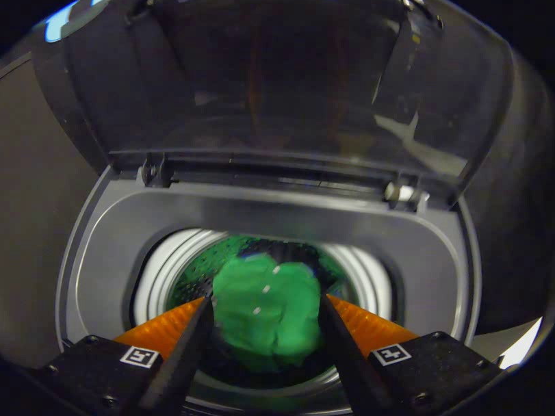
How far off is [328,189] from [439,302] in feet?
0.561

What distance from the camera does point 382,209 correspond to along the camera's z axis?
197 mm

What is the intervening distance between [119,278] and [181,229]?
10.1 centimetres

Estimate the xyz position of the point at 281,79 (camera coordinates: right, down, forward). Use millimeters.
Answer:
(4, -104, 134)

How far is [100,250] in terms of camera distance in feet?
0.565

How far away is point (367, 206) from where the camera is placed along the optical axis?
0.655 ft

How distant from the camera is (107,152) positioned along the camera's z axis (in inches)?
7.79

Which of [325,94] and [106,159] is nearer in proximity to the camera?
[325,94]

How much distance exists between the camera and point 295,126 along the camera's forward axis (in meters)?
0.168

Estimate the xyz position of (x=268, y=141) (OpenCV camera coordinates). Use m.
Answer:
(-0.007, -0.065, 0.183)

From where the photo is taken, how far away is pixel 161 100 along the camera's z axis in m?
0.151

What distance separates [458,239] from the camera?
0.576ft

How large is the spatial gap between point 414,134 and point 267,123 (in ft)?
0.405

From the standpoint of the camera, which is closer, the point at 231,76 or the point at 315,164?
the point at 231,76

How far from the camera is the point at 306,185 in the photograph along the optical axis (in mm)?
212

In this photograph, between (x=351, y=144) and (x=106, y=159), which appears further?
(x=106, y=159)

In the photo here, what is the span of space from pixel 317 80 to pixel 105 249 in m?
0.259
